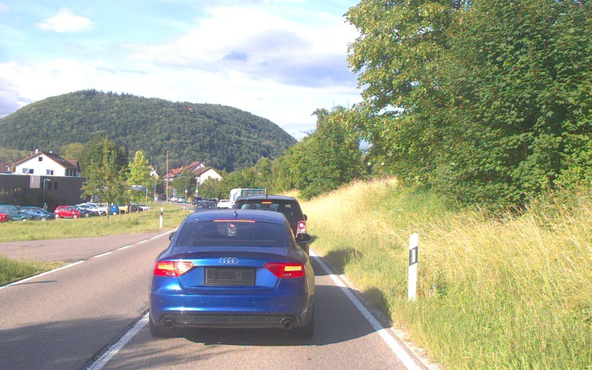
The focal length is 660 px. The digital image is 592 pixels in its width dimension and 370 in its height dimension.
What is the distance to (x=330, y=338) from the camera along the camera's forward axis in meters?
6.97

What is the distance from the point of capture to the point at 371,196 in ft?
132

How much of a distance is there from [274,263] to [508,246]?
6266mm

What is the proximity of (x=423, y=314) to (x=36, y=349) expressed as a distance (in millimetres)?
4477

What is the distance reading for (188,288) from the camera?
6518mm

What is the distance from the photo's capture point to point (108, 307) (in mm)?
9209

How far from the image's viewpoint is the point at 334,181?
5741 centimetres

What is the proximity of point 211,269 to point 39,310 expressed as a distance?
3508 millimetres

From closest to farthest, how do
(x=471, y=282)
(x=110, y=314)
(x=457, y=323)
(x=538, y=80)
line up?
(x=457, y=323), (x=110, y=314), (x=471, y=282), (x=538, y=80)

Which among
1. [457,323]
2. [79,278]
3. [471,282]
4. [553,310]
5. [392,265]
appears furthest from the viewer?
[392,265]

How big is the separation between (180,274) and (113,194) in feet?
176

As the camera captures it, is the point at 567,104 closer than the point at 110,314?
No

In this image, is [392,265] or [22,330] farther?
[392,265]

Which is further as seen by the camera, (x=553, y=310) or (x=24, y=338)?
(x=553, y=310)

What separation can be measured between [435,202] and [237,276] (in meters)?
16.6

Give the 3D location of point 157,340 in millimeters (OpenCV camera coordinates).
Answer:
(-1502, 1610, 7066)

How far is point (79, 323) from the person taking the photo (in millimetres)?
7877

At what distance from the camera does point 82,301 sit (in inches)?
378

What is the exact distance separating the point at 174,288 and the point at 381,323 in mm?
3009

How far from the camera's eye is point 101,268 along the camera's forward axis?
14.3 meters

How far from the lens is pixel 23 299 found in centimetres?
969

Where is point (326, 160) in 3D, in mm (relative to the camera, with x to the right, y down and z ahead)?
(2684, -1995, 57324)

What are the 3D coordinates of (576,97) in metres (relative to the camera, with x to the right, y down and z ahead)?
(6.74, -1.99, 15.82)
